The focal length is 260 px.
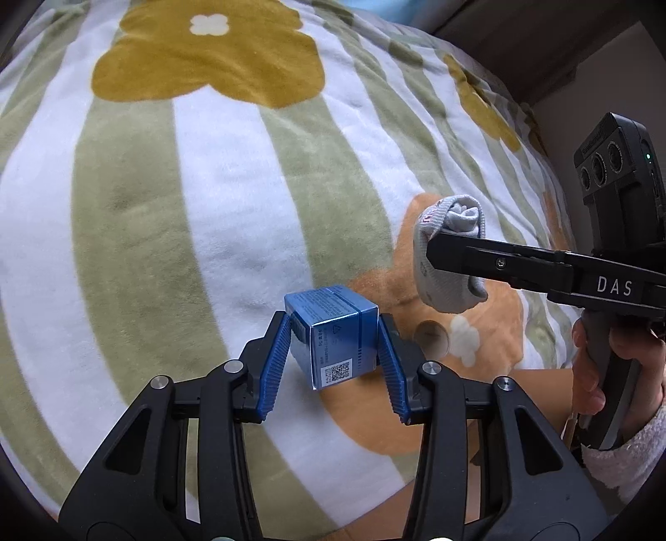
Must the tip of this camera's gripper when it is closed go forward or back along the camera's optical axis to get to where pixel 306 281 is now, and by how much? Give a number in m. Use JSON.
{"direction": "forward", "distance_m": 0.030}

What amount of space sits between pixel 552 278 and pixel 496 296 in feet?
0.588

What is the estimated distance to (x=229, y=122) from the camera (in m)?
0.164

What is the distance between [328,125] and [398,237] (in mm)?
113

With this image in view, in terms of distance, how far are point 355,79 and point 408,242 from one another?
19.1 centimetres

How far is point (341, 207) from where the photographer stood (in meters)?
0.183

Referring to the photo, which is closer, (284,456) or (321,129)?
(284,456)

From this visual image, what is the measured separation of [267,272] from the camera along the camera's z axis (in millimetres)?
153

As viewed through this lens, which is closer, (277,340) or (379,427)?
(277,340)

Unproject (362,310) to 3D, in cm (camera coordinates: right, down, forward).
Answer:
(1.4, 1.8, 11.0)

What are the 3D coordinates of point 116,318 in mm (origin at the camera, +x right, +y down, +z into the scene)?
(-125, 29, 111)

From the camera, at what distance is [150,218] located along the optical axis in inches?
5.06

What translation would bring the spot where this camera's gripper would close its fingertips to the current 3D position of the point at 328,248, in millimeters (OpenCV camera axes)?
(-1, -48, 39)

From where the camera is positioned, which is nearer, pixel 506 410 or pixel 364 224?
pixel 506 410

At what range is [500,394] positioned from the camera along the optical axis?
6.5cm

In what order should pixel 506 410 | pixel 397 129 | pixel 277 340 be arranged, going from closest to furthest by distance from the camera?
pixel 506 410
pixel 277 340
pixel 397 129

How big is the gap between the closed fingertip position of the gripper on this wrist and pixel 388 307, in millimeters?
68

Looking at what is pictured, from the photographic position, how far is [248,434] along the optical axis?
0.129m

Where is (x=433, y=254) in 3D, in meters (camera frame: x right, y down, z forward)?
(0.053, -0.007, 0.127)

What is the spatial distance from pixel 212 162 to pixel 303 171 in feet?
0.218

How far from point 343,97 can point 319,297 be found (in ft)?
0.668

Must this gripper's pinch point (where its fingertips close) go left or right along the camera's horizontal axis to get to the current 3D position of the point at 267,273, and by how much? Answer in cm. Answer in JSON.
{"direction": "left", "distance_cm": 3.7}

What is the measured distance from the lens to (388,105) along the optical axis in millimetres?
235

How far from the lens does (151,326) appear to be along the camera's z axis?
0.119 metres

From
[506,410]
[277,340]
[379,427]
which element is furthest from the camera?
[379,427]

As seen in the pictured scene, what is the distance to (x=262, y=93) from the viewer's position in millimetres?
180
